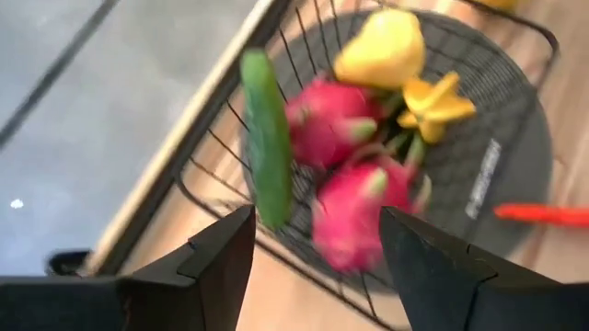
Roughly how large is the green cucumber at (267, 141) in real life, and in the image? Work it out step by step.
Real span ≈ 17.4 cm
Opposite edges: (256, 49), (278, 228)
Span in the image = √((278 - 256)² + (228 - 49)²) = 180 px
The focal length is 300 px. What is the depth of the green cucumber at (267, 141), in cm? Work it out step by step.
Depth = focal length · real span / span in the image = 300 · 17.4 / 180 = 29.0 cm
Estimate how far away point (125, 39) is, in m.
1.614
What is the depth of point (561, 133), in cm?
35.6
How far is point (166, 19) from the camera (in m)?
1.628
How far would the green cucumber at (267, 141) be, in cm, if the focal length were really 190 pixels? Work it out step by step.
Depth = focal length · real span / span in the image = 190 · 17.4 / 180 = 18.4 cm
